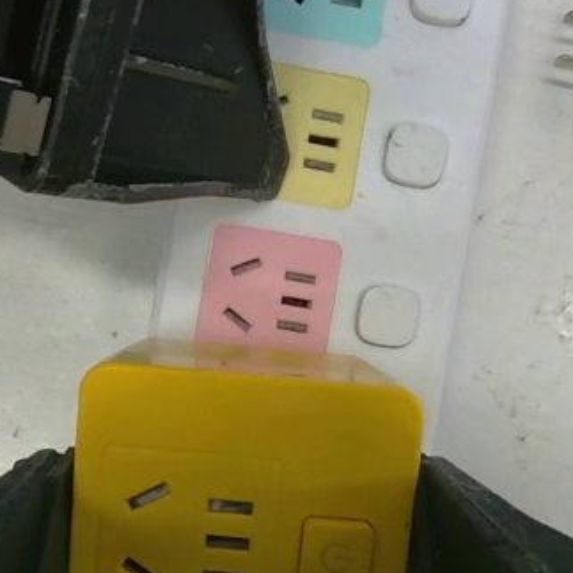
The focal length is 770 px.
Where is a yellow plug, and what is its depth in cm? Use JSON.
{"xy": [249, 444], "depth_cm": 12.7}
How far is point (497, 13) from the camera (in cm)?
19.7
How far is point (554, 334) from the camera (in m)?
0.233
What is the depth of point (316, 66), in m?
0.195
